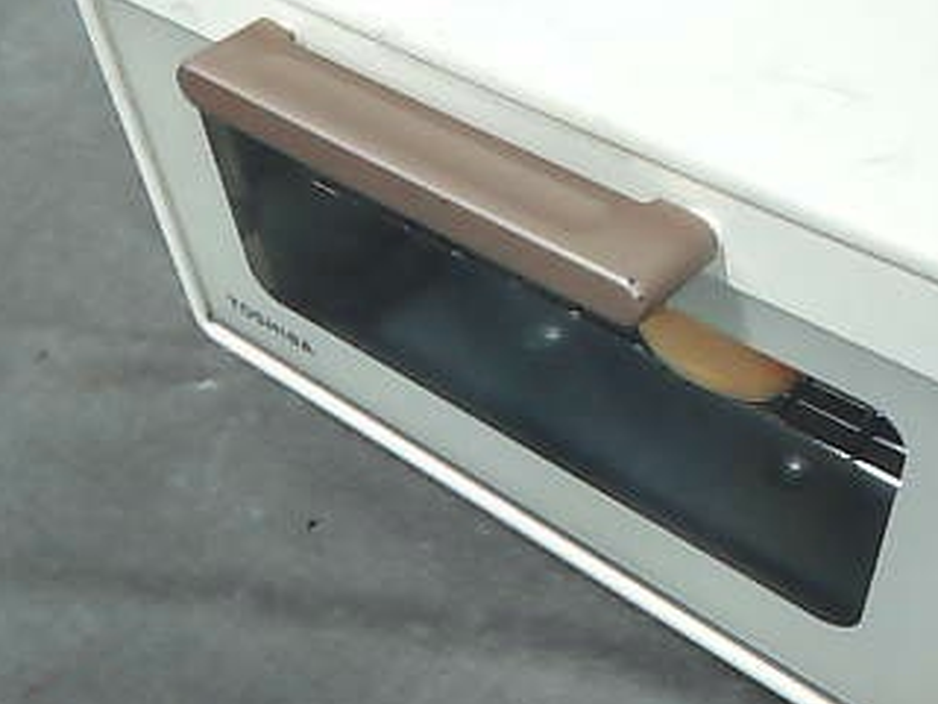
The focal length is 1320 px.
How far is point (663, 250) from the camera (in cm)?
26.4
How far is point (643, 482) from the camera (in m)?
0.370
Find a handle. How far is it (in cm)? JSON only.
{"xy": [602, 250], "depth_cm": 26.4}
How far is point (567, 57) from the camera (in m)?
0.282
